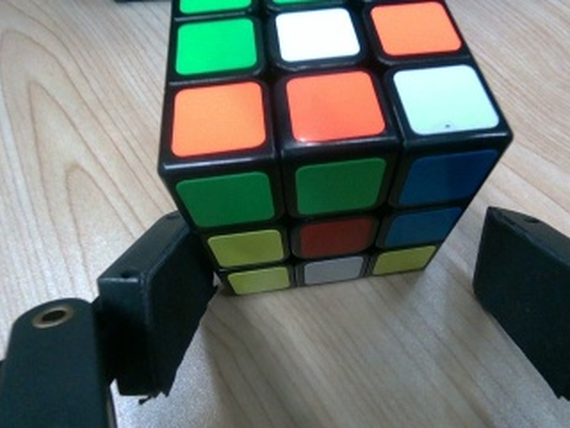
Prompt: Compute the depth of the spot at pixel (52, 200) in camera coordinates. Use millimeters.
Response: Depth: 125 mm.

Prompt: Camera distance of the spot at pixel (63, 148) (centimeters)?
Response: Close to 13.6 cm.

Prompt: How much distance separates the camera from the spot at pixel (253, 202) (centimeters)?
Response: Depth: 6.0 cm.

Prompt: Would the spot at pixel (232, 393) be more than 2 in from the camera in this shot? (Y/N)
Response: Y

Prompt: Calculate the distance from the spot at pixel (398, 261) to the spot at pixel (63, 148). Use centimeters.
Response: About 11.7 cm, straight-line.

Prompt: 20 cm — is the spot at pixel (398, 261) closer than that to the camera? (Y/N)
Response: Y

